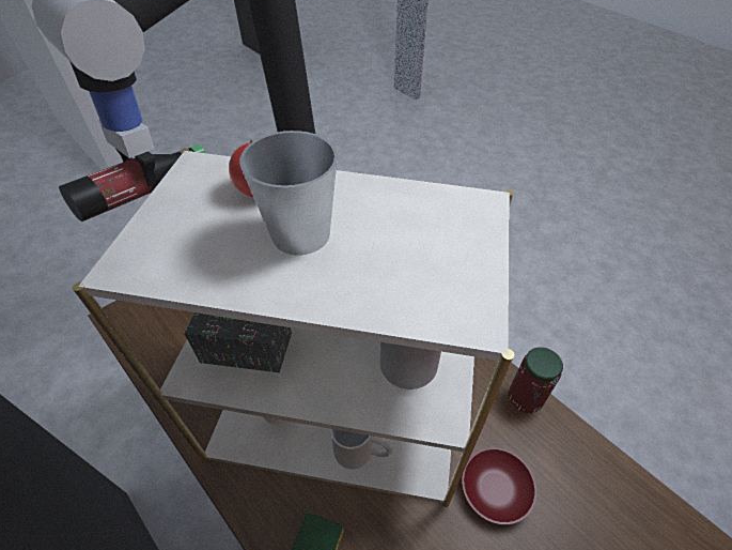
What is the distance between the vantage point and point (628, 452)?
1587 mm

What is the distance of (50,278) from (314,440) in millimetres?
1857

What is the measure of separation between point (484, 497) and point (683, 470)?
1205 millimetres

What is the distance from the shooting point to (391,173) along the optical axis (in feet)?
8.683

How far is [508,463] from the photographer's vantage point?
0.809m

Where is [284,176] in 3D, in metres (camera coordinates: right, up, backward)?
(-0.087, 0.106, -0.515)

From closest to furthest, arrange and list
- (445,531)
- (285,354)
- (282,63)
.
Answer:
1. (285,354)
2. (445,531)
3. (282,63)

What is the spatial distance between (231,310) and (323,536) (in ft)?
1.501

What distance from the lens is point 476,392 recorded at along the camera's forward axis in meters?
0.914

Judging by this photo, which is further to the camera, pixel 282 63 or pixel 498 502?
pixel 282 63

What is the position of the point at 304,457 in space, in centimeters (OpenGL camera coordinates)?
(-10.8, -31.9, -82.1)

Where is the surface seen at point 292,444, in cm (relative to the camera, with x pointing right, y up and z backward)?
(-13.1, -30.2, -83.7)

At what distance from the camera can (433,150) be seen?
2.798 metres

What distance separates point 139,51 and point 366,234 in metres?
0.425

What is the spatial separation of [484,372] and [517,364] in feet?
3.175

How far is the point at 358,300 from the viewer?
47.0cm

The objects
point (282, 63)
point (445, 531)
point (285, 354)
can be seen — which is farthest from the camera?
point (282, 63)

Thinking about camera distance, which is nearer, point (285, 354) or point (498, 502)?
point (285, 354)

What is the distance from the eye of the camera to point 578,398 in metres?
1.725

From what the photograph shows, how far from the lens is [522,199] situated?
2.497 metres

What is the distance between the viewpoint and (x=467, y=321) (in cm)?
45.1

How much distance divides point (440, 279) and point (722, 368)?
1917mm

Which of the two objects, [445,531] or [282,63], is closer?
[445,531]
